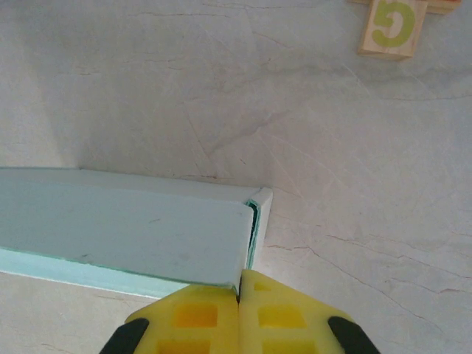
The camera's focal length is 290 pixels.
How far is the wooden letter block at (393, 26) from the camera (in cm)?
15.6
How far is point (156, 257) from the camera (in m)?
0.083
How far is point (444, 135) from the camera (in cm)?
18.0
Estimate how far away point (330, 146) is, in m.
0.193
